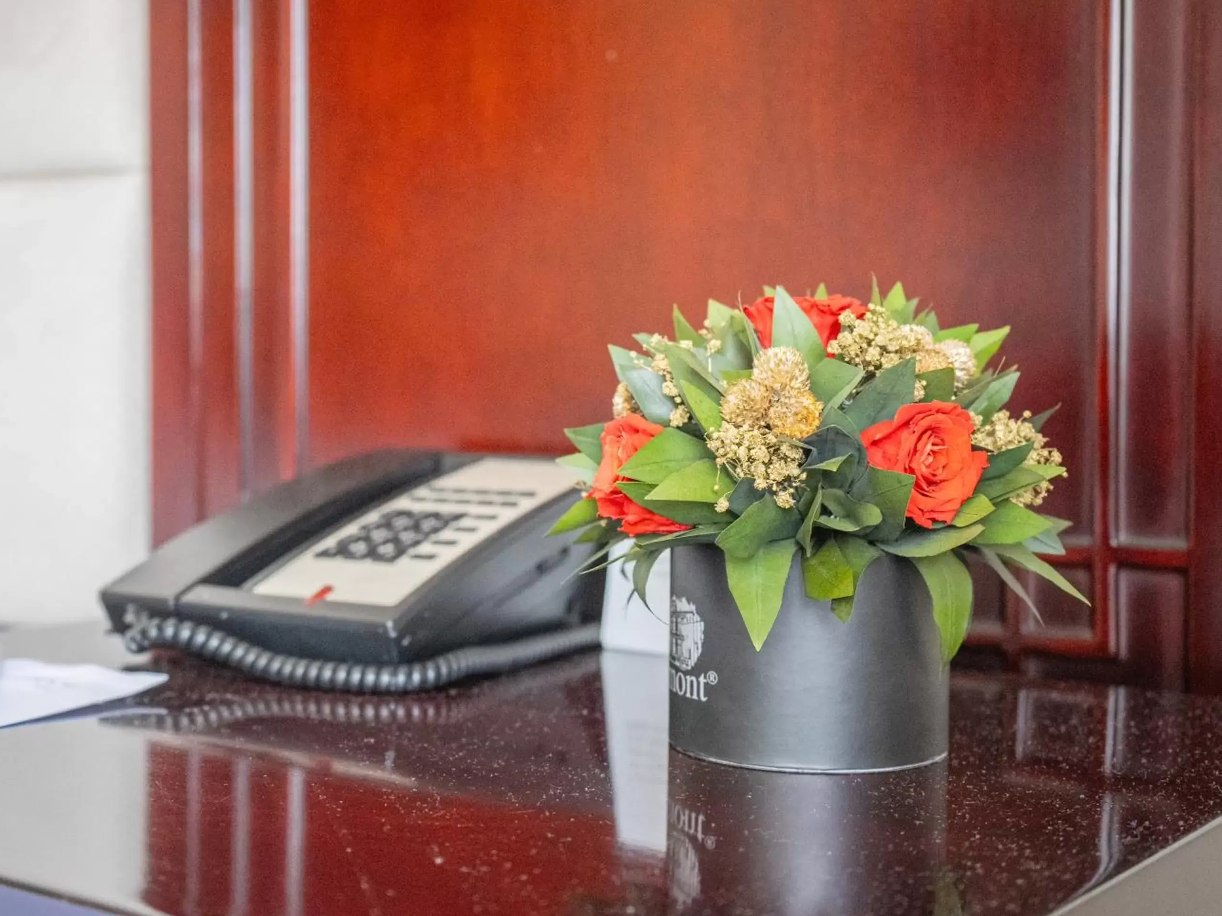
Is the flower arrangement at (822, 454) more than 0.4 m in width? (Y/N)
N

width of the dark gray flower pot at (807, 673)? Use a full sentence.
The breadth of the dark gray flower pot at (807, 673) is about 11.7 cm.

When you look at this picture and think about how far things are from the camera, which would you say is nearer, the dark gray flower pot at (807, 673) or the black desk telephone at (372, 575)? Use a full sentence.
Depth-wise, of the dark gray flower pot at (807, 673) and the black desk telephone at (372, 575), the nearer is the dark gray flower pot.

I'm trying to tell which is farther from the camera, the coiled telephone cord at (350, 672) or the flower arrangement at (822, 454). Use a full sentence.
Seen from the camera, of the coiled telephone cord at (350, 672) and the flower arrangement at (822, 454) the further one is the coiled telephone cord.

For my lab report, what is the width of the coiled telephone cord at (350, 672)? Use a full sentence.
The span of the coiled telephone cord at (350, 672) from edge to edge is 1.3 cm.

